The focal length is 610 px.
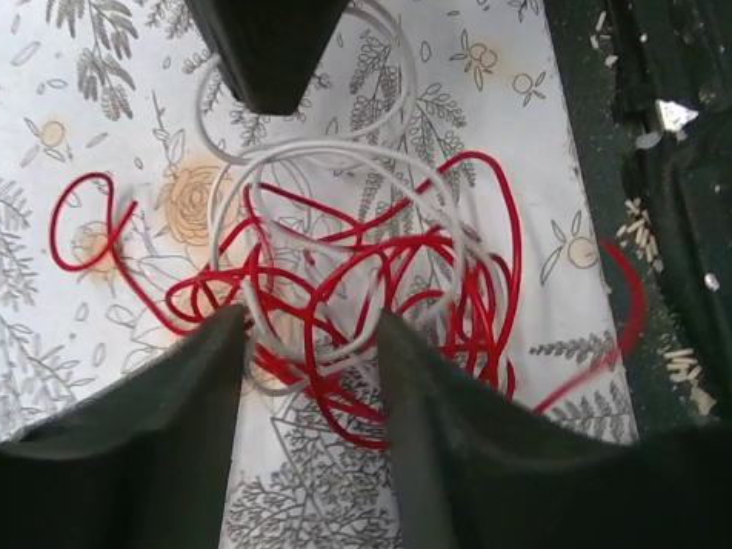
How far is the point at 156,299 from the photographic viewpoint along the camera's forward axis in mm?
189

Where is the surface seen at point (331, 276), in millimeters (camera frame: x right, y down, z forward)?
(-10, 0, 177)

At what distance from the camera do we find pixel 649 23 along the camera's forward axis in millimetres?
179

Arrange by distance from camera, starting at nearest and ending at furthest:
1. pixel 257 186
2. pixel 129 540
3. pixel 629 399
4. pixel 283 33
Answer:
pixel 129 540 → pixel 283 33 → pixel 629 399 → pixel 257 186

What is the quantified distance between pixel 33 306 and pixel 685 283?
0.20 metres

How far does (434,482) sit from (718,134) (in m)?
0.14

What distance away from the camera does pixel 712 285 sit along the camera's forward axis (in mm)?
169

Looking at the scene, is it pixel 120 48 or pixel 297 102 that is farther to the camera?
pixel 120 48

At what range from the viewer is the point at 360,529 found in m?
0.17

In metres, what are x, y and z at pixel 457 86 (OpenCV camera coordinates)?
(0.027, -0.056, 0.181)

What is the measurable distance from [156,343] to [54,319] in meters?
0.04

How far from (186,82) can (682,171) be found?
0.15 metres

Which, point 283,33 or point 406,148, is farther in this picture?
point 406,148

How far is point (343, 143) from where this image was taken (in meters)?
0.18

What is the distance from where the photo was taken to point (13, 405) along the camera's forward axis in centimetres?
19.4

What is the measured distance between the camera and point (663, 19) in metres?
0.18

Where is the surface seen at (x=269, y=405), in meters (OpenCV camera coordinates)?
(-0.029, 0.039, 0.180)

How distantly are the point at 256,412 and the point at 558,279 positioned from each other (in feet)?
0.31

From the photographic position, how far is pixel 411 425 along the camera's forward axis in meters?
0.10

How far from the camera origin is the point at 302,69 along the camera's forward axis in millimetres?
132

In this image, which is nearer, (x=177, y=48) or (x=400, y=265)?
(x=400, y=265)

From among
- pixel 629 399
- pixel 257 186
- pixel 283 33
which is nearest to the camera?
pixel 283 33

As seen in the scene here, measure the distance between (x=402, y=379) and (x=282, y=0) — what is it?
0.08 m
